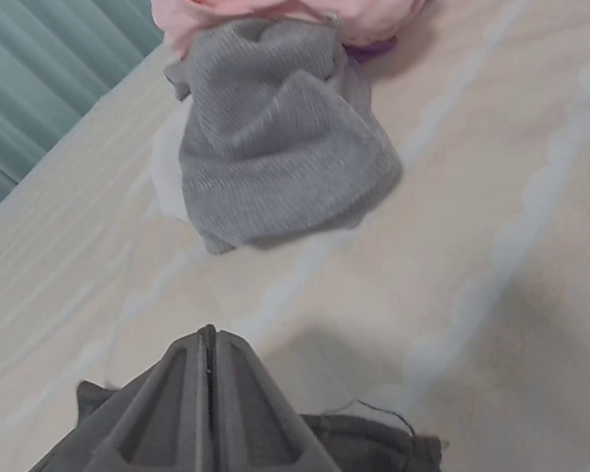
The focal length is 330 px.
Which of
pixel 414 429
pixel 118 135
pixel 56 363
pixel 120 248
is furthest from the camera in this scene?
pixel 118 135

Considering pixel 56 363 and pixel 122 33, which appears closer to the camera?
pixel 56 363

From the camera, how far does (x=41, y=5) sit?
2.391ft

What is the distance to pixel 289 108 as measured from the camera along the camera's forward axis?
0.549 ft

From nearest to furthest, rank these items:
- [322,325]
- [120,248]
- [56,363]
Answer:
[322,325], [56,363], [120,248]

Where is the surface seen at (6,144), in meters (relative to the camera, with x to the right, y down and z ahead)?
(-1.128, -0.326, 0.928)

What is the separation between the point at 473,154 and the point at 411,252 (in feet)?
0.20

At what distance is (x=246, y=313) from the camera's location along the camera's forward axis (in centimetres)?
17.6

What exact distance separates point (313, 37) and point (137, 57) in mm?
1194

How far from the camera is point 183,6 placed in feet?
0.54

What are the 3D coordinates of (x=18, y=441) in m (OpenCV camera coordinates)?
(-0.200, 0.180, 0.184)

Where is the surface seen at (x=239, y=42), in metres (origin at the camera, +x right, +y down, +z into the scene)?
(-0.026, -0.104, 0.157)

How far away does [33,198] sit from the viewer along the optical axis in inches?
22.38

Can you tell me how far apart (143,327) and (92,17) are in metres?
1.24

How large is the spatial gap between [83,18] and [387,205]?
1.28m

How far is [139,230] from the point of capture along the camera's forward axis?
271mm

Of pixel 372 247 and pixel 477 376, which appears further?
pixel 372 247

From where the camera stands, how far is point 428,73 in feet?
0.68

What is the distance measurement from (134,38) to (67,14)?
277 millimetres

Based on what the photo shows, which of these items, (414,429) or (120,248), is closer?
(414,429)

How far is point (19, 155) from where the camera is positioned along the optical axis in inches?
38.62

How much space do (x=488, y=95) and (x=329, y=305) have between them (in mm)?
147

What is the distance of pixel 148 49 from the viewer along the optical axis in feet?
3.40
